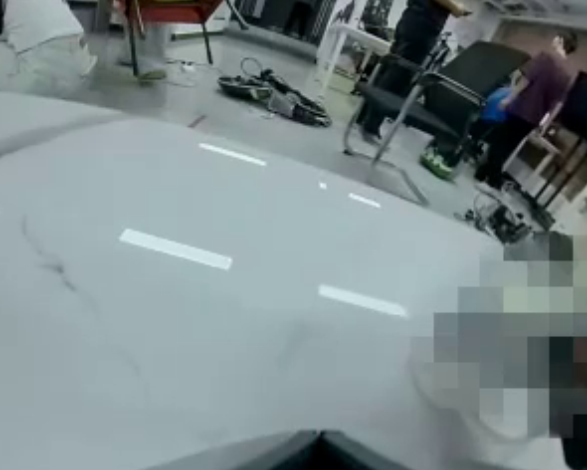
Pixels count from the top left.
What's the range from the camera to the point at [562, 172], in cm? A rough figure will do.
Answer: ~260 cm.
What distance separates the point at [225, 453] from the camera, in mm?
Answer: ~127 mm.
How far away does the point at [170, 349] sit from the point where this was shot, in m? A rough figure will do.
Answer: ~0.16 m.
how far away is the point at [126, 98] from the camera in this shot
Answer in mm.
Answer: ~1558 mm.
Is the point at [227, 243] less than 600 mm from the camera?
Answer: Yes.
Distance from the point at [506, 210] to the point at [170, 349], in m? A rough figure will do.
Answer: ~2.24 m.
